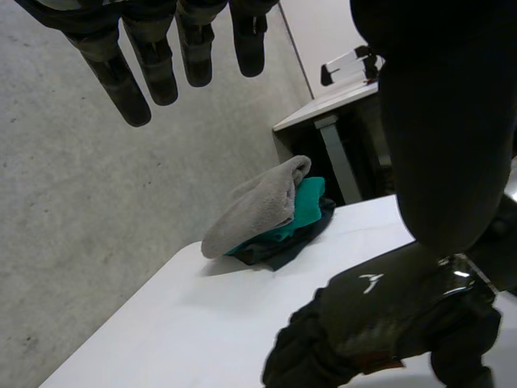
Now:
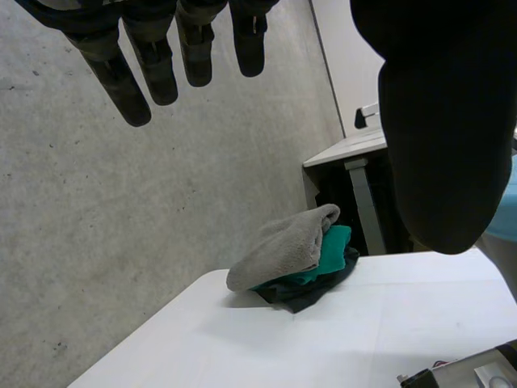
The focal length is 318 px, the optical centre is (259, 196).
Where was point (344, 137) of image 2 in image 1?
[312, 98]
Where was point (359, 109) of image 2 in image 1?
[324, 65]
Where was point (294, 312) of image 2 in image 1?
[274, 270]
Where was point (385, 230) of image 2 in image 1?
[362, 185]
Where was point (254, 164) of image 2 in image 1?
[221, 131]
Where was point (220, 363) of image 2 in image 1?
[203, 331]
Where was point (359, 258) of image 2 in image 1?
[336, 208]
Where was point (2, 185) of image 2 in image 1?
out of view
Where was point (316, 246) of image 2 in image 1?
[288, 199]
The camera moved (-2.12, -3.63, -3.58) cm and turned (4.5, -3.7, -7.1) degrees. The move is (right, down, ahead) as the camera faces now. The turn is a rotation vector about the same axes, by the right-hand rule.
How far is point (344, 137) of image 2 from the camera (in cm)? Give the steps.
Match in image 1: (312, 98)
Lens distortion: small
Corrected for the turn = (312, 98) rotated by (-4.5, 3.7, 7.1) degrees = (342, 132)
Shift in y = 132 − 137 = -5 px, too small to triangulate
Depth by eye ≈ 256.6 cm
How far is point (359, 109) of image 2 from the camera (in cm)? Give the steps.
Match in image 1: (324, 65)
Lens distortion: small
Corrected for the turn = (324, 65) rotated by (-4.5, 3.7, 7.1) degrees = (358, 101)
Shift in y = 101 − 109 = -8 px, too small to triangulate
Depth by eye ≈ 196.9 cm
